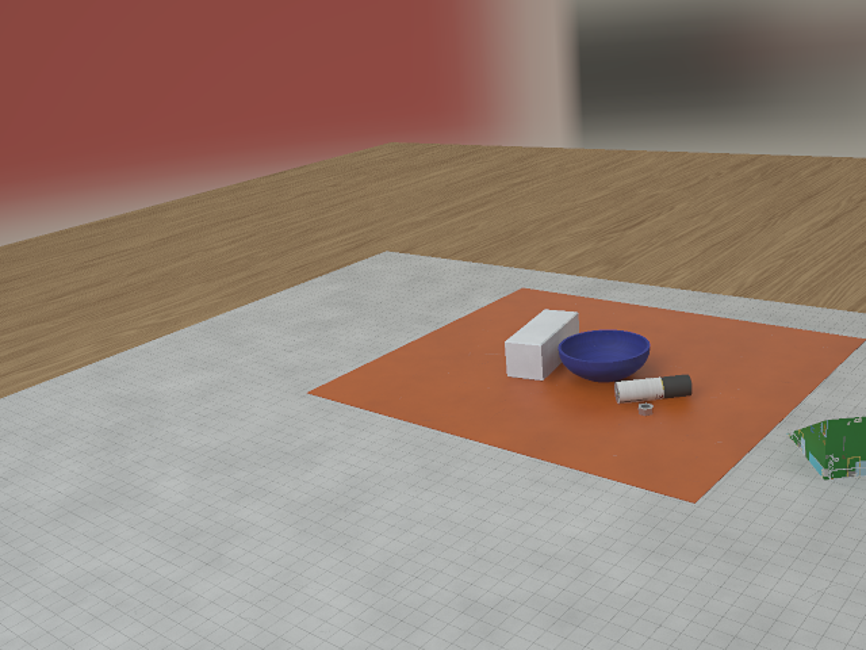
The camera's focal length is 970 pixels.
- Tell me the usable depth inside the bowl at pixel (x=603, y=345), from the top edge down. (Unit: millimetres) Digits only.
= 29
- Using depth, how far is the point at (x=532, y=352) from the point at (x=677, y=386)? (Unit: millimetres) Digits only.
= 151
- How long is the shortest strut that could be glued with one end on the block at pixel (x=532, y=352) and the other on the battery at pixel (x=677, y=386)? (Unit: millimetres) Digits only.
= 85
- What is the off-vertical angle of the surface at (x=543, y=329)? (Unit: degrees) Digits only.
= 89
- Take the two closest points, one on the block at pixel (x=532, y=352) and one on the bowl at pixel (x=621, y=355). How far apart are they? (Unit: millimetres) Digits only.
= 7
